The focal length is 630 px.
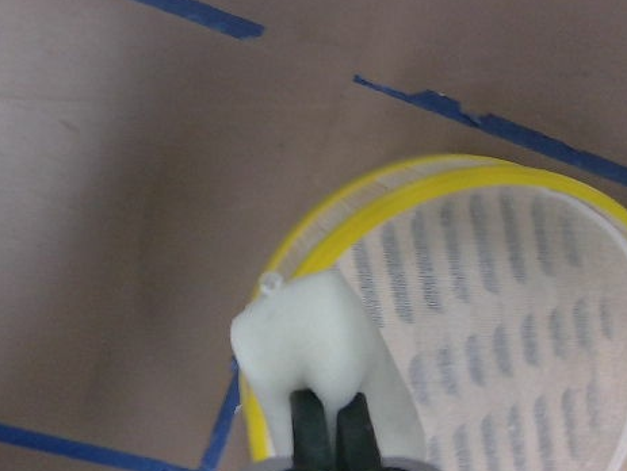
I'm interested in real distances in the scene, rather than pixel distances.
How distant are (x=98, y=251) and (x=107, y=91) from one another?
0.266 ft

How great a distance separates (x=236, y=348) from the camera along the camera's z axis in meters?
0.18

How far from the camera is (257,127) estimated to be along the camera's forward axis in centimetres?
31.8

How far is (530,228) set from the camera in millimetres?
312

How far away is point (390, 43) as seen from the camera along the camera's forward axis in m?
0.32

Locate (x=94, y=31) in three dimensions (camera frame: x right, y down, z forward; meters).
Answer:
(-0.105, -0.098, 0.292)

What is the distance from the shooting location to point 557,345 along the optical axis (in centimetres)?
32.8

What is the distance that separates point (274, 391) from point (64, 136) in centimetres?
19.6

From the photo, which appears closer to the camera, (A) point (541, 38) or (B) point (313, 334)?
(B) point (313, 334)

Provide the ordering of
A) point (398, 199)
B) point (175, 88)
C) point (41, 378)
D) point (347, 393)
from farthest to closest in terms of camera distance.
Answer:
point (41, 378) → point (175, 88) → point (398, 199) → point (347, 393)

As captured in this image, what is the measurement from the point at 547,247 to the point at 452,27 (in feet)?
0.40

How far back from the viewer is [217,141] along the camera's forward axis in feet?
1.03

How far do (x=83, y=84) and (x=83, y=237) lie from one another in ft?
0.25

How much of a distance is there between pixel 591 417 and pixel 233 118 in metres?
0.24

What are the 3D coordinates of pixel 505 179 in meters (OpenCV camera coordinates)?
(0.085, -0.025, 0.284)

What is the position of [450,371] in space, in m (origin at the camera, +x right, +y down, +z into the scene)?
(0.068, 0.067, 0.319)

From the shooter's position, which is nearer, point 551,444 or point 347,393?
point 347,393

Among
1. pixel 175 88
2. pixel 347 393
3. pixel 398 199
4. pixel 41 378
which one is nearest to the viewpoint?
pixel 347 393

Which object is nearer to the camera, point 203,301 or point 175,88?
point 175,88

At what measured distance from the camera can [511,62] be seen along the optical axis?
334 mm

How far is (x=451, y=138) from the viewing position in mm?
338

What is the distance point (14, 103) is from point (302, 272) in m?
0.16

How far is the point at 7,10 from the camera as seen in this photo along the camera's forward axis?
283 millimetres
